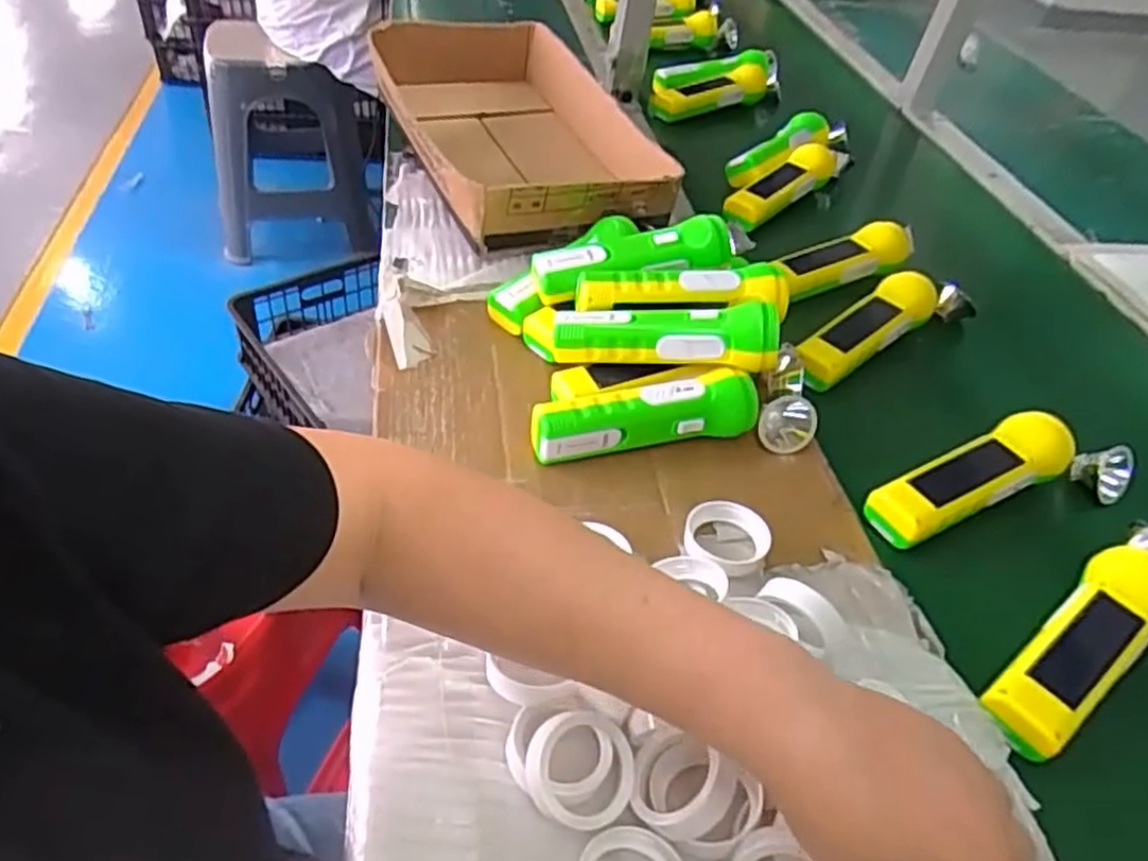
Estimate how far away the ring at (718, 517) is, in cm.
51.1
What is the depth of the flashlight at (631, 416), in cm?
56.1
